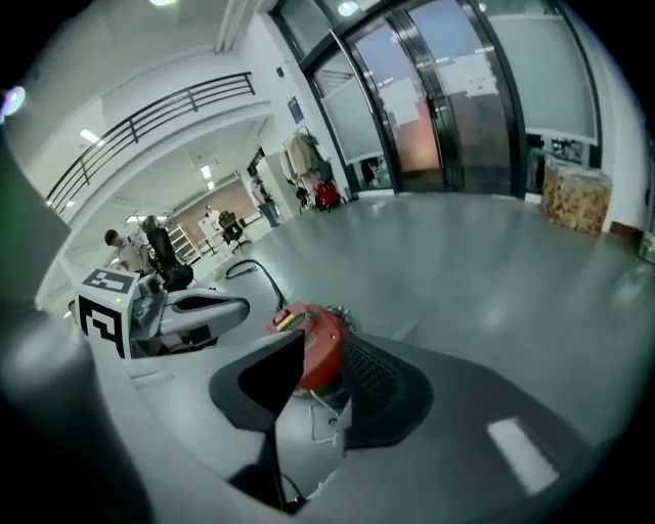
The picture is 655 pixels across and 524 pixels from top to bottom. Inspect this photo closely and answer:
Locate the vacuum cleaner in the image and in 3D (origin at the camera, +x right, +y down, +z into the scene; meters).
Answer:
(320, 354), at (-0.012, 0.198, 0.276)

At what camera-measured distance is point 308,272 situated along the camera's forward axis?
1339 mm

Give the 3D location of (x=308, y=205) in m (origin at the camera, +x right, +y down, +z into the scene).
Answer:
(-0.359, -0.990, 2.949)

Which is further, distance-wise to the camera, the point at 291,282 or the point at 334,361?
the point at 291,282

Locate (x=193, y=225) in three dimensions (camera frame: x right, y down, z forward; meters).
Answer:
(-5.371, -1.198, 5.043)

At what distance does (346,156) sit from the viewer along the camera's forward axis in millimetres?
2375

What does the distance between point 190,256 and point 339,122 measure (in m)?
7.105

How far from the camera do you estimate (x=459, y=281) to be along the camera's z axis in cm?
67.8

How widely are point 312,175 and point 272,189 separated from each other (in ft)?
5.039

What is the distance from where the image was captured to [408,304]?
2.375ft

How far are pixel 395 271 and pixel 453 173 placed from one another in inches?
59.86

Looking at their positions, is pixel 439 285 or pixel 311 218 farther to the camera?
pixel 311 218

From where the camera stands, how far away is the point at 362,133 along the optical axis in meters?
1.881

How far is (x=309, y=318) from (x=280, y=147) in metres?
3.691

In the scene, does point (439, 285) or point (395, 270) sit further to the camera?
point (395, 270)

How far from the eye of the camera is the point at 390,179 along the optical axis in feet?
6.565

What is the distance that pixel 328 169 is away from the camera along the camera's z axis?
7.044ft

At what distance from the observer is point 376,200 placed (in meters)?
2.212
